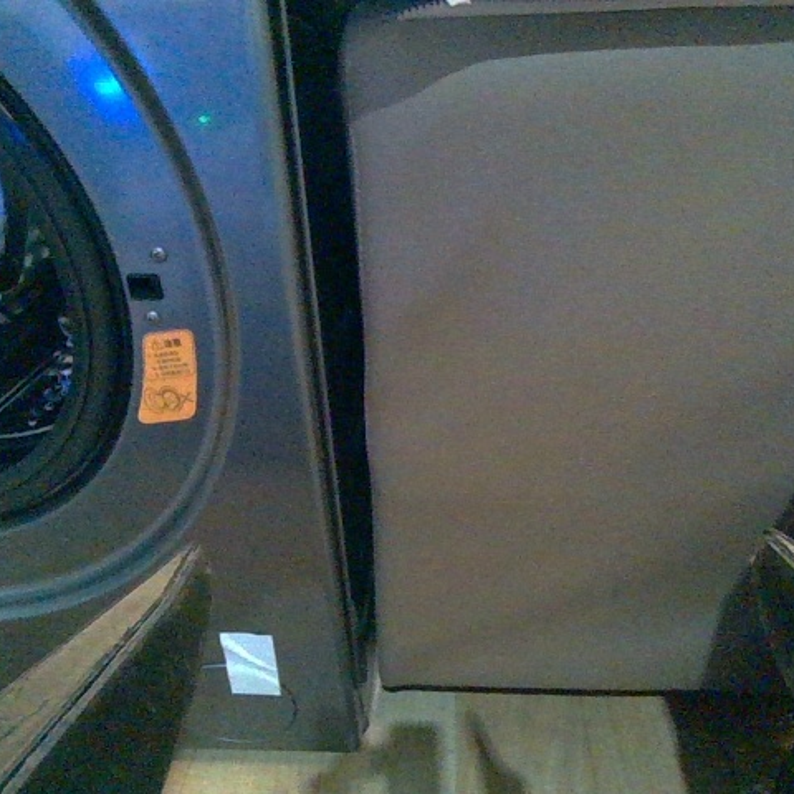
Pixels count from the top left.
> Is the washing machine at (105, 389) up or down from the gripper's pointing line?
down
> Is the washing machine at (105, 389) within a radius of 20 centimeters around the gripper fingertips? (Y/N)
N
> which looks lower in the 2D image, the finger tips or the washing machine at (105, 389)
the finger tips
